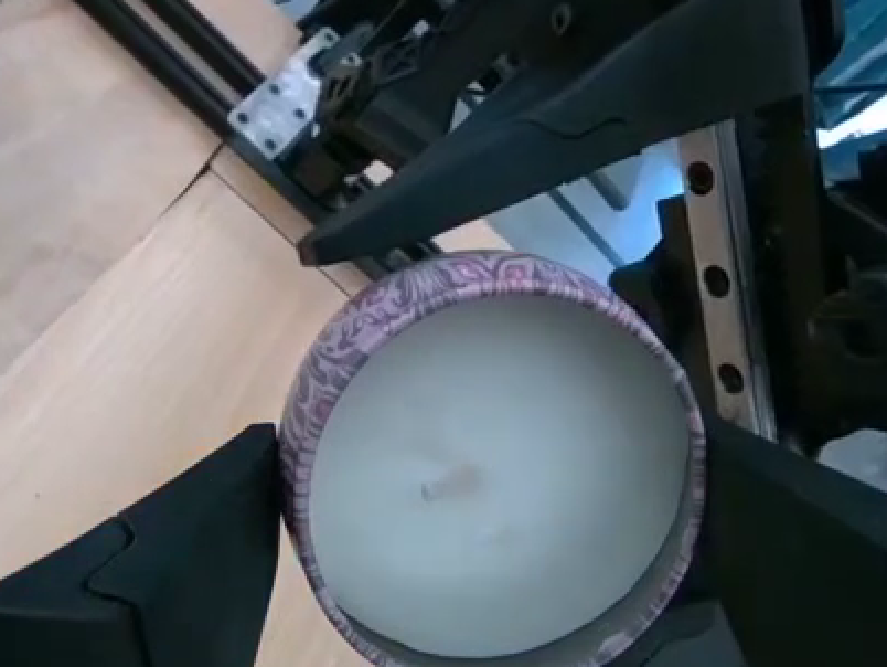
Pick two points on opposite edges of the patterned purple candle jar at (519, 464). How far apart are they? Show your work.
Real size ≈ 5.6 cm
Opposite edges: (296, 539), (695, 406)
Size in the image = √((695 - 296)² + (539 - 406)²) = 421 px
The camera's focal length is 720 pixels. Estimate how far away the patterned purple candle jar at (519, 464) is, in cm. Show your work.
Distance = focal length × real size / size in the image = 720 × 5.6 / 421 = 9.6 cm
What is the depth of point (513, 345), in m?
0.096
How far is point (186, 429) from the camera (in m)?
0.329
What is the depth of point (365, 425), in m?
0.096
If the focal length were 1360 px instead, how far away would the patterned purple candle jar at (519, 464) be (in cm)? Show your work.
Distance = focal length × real size / size in the image = 1360 × 5.6 / 421 = 18.1 cm
